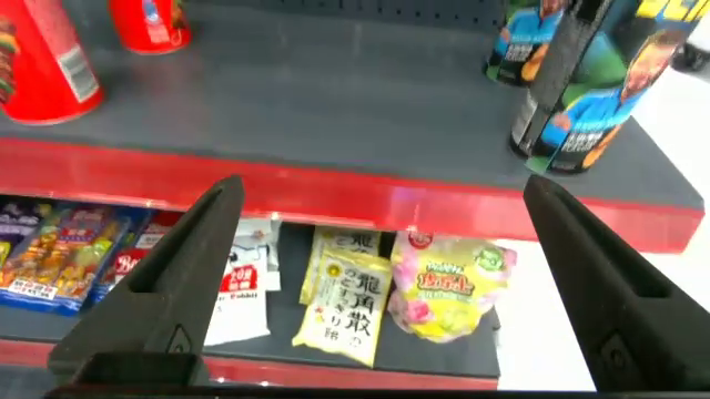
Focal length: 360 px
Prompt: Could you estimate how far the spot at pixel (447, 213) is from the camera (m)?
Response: 0.28 m

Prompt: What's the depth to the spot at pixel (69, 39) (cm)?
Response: 25 cm

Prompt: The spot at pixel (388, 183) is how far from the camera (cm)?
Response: 27 cm

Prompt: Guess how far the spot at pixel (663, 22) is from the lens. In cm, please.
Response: 21 cm

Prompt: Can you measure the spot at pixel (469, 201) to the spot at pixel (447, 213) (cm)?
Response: 2 cm

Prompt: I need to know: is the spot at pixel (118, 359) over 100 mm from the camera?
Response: no

